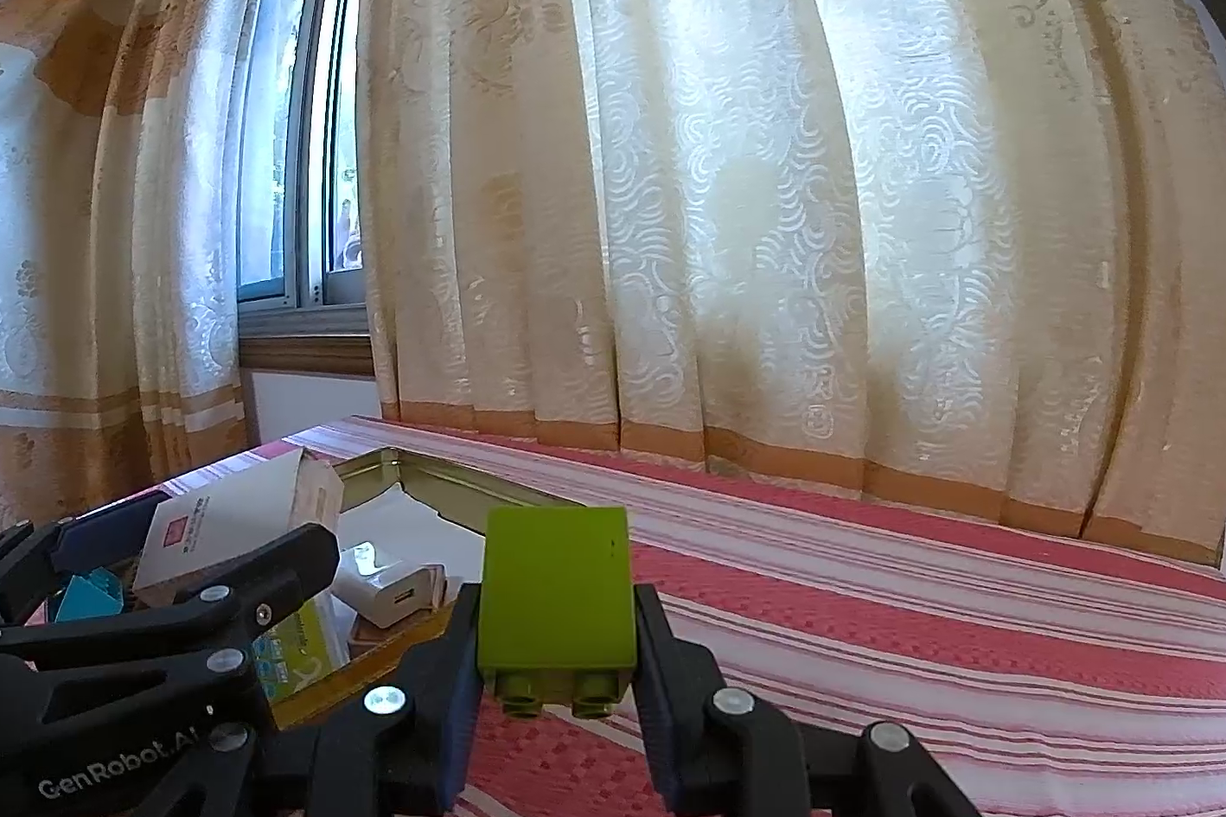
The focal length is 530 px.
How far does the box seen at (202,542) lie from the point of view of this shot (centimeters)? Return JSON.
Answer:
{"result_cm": 13.9}
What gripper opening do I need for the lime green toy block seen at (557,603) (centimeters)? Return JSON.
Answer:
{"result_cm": 3.1}
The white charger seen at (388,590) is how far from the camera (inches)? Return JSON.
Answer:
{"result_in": 9.2}
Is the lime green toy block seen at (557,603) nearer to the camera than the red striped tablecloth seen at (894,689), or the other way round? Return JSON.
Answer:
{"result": "lime green toy block"}
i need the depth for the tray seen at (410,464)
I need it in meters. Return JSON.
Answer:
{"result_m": 0.397}
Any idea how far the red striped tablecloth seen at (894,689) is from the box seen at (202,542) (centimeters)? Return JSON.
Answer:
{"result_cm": 30.6}
